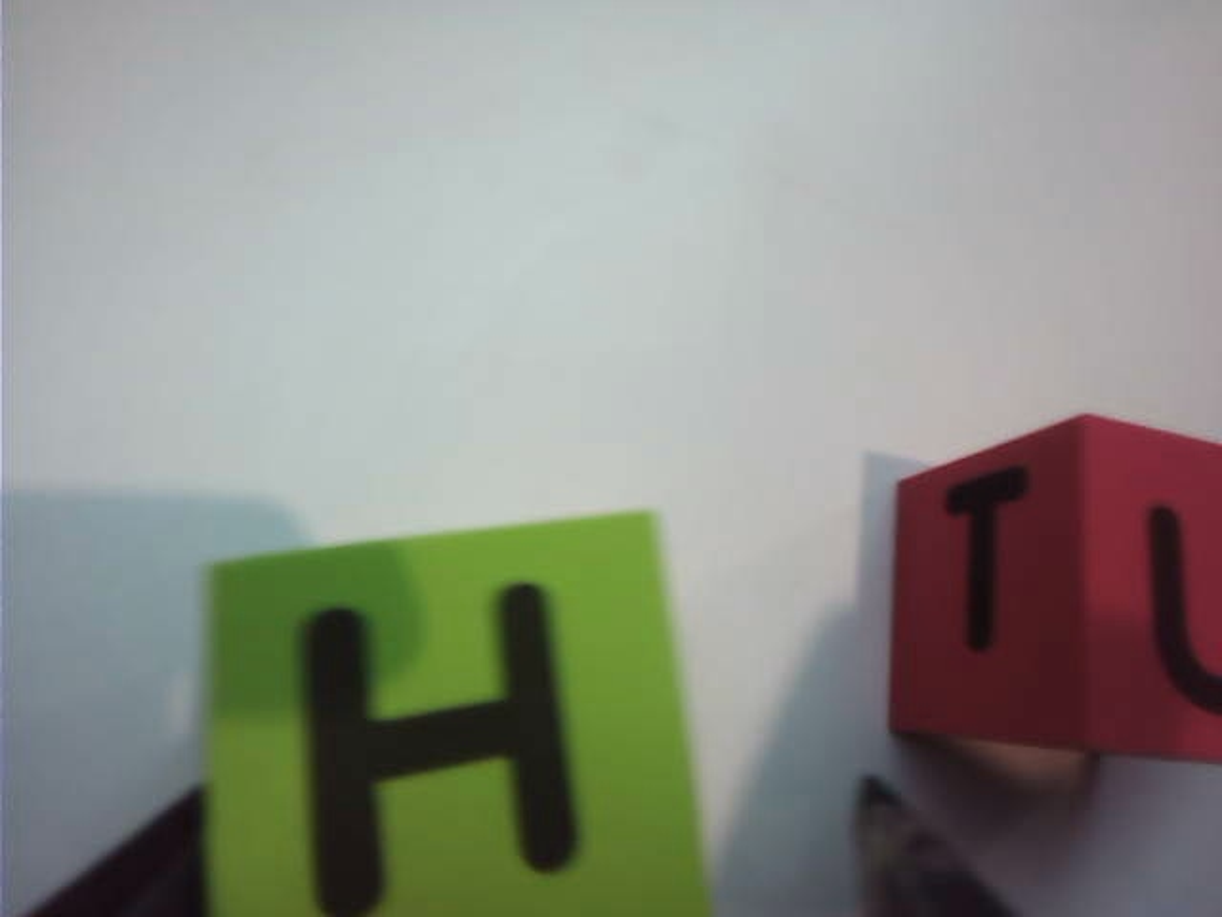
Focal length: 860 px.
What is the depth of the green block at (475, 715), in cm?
9.3
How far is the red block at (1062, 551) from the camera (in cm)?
13.0
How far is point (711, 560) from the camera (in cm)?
16.4
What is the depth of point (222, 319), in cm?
14.9
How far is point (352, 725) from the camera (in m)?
0.092
